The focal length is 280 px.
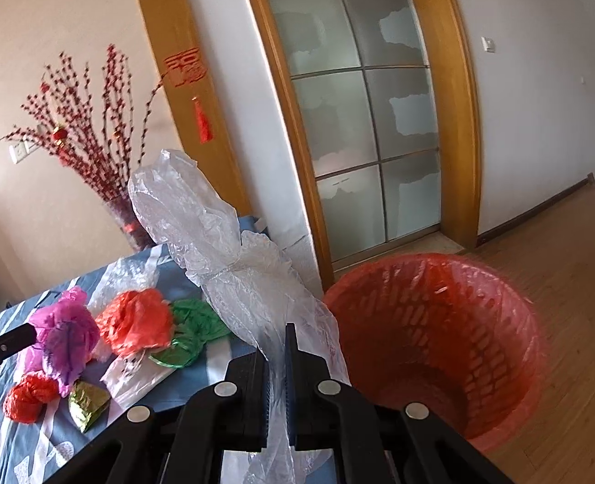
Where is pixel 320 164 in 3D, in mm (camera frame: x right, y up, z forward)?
(117, 381, 1347)

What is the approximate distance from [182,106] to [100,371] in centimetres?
81.0

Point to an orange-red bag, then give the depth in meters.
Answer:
(136, 317), 0.251 meters

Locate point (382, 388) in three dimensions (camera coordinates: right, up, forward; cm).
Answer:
(14.7, -24.2, 41.3)

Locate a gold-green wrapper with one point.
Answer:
(88,402)

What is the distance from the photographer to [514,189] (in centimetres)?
144.9

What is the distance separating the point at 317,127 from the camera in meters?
1.261

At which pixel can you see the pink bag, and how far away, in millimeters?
[64, 334], 148 millimeters

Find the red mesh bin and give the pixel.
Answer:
(436, 330)

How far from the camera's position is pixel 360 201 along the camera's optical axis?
150.0 cm

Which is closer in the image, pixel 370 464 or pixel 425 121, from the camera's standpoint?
pixel 370 464

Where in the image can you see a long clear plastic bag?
(204, 231)

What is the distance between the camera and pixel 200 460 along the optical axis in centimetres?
4.4

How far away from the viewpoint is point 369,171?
4.724ft

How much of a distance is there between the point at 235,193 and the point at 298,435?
96.0cm

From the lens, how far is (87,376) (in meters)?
0.266

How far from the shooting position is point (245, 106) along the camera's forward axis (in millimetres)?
871

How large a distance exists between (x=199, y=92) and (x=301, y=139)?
0.389 metres

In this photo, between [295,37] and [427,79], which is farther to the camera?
[427,79]

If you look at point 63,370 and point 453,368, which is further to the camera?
point 453,368

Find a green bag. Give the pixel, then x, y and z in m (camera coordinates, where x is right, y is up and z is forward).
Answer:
(190,330), at (-0.119, -0.098, 0.288)

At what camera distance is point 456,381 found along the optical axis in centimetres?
37.3

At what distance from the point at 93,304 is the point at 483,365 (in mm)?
680
